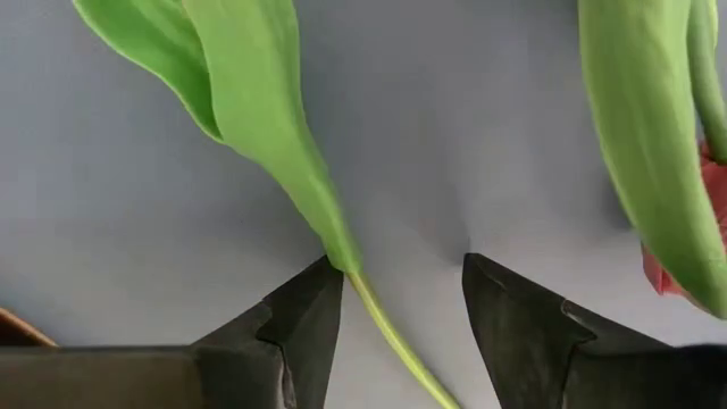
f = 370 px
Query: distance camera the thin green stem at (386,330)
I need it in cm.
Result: Approx. 12.7 cm
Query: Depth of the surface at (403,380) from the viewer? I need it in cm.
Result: Approx. 15.2 cm
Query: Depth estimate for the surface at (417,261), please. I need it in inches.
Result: Approx. 4.6 in
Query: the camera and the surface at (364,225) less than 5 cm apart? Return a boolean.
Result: False
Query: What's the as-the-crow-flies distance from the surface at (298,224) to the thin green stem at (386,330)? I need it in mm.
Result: Approx. 51 mm
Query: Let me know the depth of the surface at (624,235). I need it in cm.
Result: Approx. 12.1 cm
